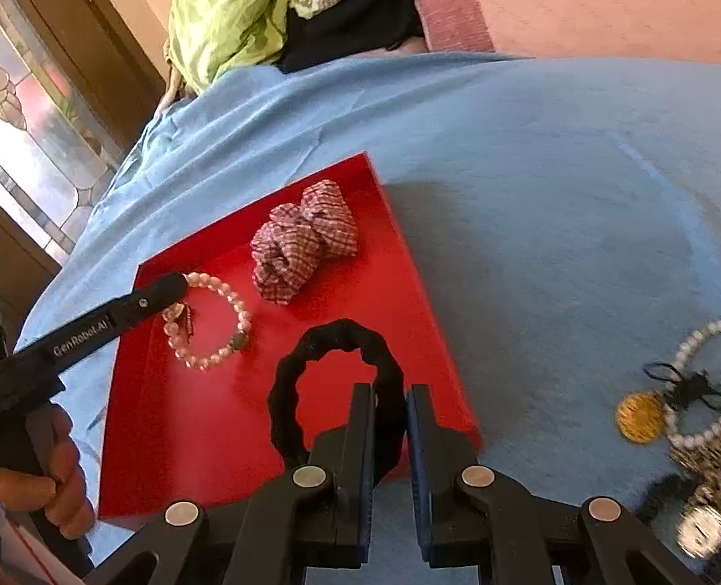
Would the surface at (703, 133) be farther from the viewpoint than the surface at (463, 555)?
Yes.
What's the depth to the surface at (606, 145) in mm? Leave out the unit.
264
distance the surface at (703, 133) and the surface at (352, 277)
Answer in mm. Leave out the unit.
312
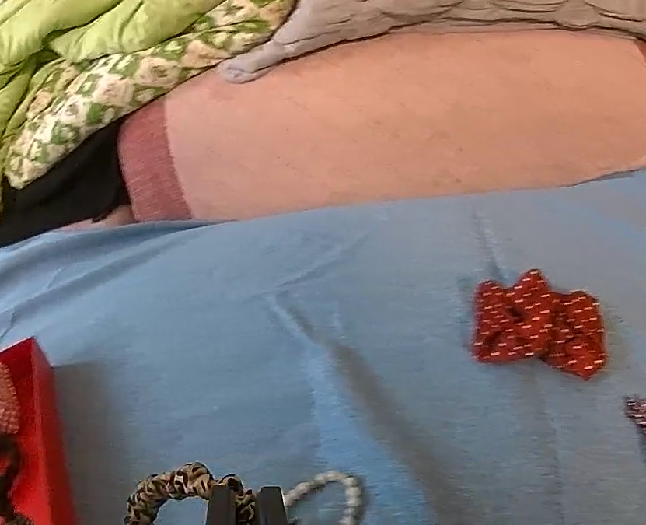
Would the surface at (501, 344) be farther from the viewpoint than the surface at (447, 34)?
No.
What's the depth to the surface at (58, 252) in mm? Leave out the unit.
541
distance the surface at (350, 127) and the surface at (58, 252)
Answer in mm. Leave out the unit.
388
